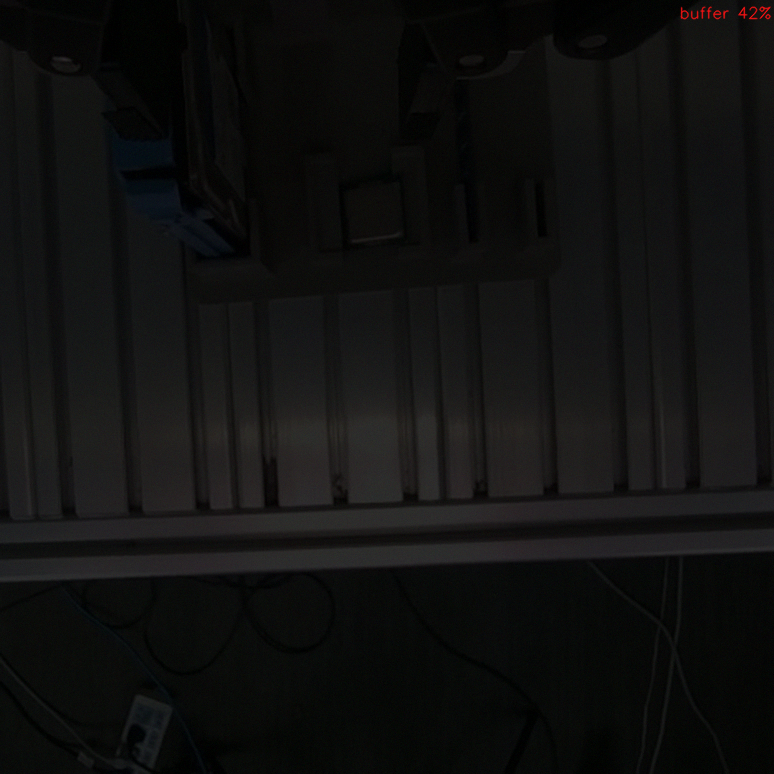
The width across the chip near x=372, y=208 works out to 0.033 m.
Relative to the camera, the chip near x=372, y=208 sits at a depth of 0.355 m.
